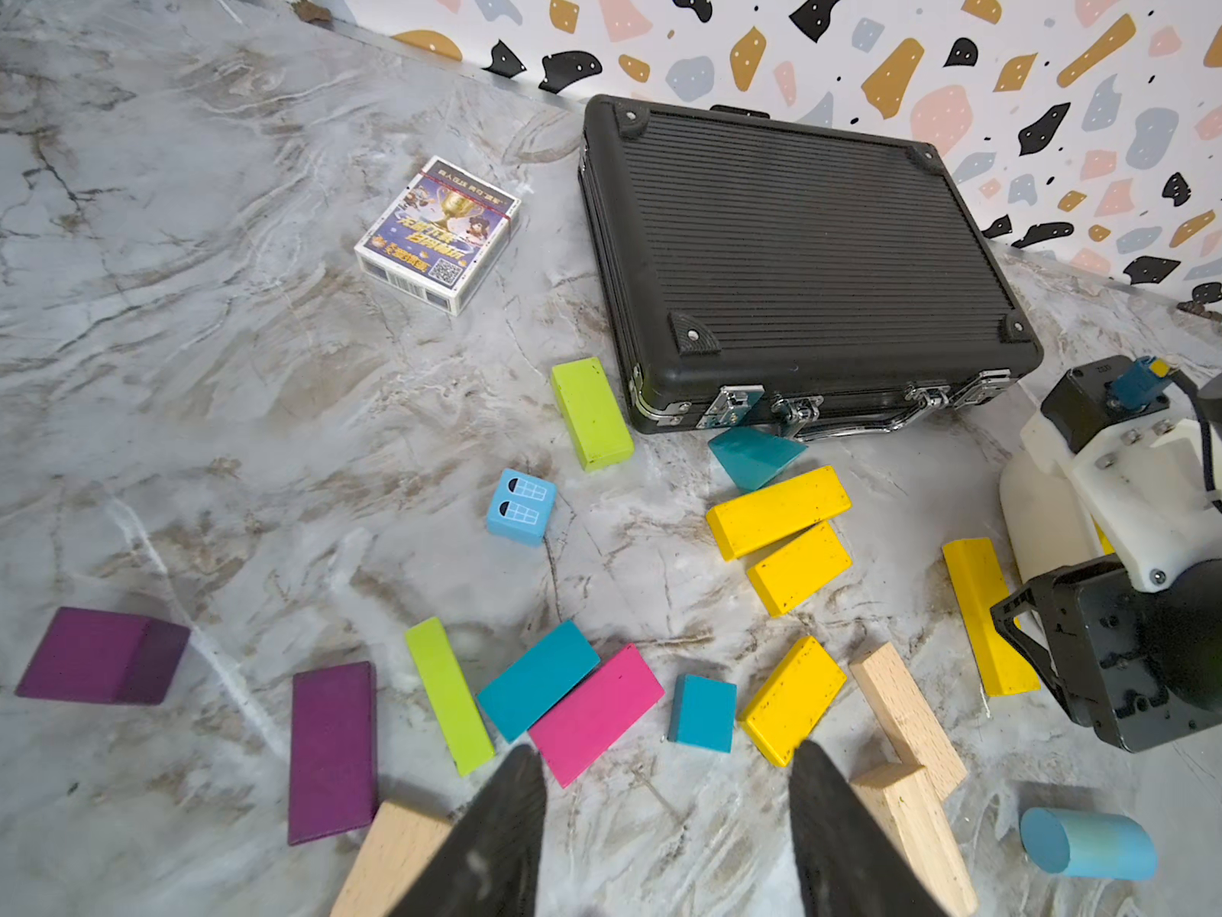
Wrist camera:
For someone behind the camera facing the same way, is the yellow building block near (x=807, y=679) on their right-hand side?
Yes.
Hit the black case near (x=812, y=297) from its left side, as seen in the image: would it move toward the picture's middle?
No.
